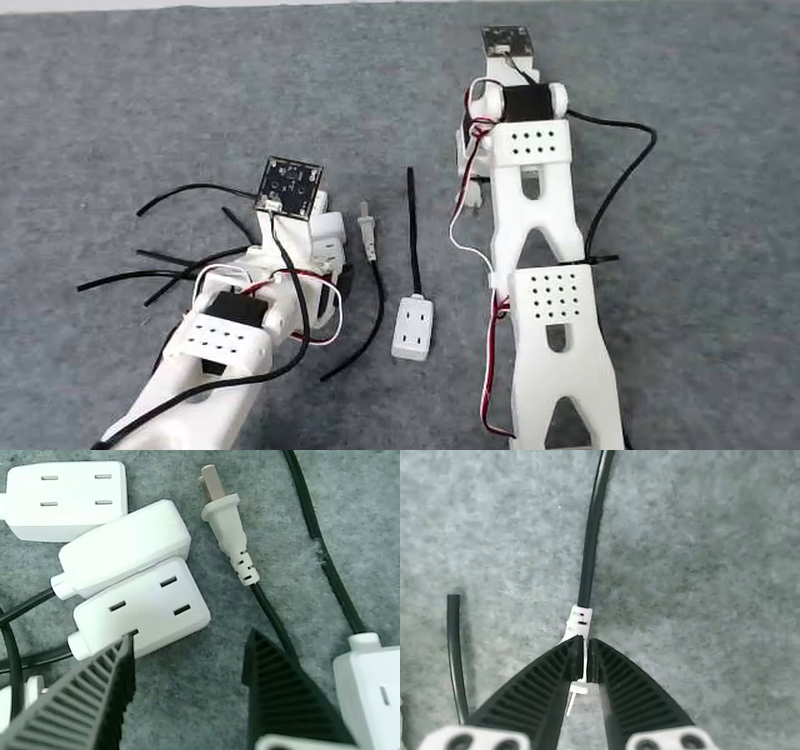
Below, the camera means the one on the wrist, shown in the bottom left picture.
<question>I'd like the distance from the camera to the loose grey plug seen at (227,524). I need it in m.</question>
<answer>0.135</answer>
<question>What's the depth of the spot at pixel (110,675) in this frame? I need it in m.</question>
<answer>0.098</answer>
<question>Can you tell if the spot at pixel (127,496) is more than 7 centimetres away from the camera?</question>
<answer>Yes.</answer>
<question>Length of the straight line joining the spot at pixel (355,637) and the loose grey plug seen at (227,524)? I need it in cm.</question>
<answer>6.2</answer>
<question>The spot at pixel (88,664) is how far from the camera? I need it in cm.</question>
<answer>10.1</answer>
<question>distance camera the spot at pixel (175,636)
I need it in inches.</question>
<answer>5.0</answer>
